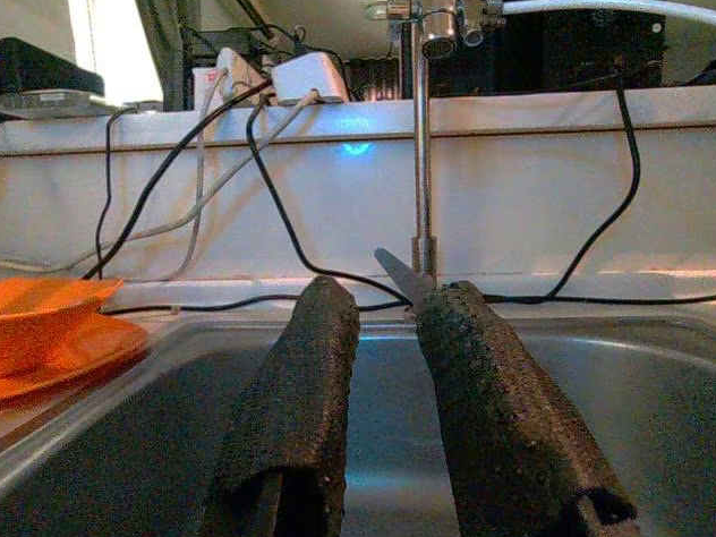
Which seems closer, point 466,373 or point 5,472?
point 466,373

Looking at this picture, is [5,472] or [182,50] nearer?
[5,472]

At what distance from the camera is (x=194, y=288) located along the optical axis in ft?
1.793

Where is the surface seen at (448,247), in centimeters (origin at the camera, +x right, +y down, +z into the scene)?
(10.3, -2.5, 52.4)

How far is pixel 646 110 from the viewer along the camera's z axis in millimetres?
454

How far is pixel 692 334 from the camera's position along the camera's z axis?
0.414 metres

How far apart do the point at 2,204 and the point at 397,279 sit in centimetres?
49.6

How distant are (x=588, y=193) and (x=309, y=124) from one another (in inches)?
12.37

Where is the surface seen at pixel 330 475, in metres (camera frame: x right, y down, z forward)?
(-0.004, 0.027, 0.061)

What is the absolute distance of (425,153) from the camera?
17.75 inches

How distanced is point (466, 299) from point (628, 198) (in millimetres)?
417

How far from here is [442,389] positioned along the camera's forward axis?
86 mm

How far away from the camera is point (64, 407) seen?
0.316 meters

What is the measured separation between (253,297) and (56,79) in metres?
0.419

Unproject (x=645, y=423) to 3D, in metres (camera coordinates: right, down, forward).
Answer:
(0.246, 0.132, 0.390)

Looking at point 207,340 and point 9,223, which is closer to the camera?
point 207,340

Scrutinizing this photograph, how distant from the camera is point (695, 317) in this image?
1.468 ft

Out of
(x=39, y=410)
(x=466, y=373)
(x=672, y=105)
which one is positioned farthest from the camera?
(x=672, y=105)

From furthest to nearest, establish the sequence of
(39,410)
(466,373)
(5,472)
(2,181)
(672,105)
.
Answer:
(2,181) > (672,105) > (39,410) > (5,472) > (466,373)

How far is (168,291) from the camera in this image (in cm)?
55.1

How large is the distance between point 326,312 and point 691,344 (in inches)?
16.99

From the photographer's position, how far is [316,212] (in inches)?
20.44

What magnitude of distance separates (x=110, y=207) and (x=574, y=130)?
0.533m
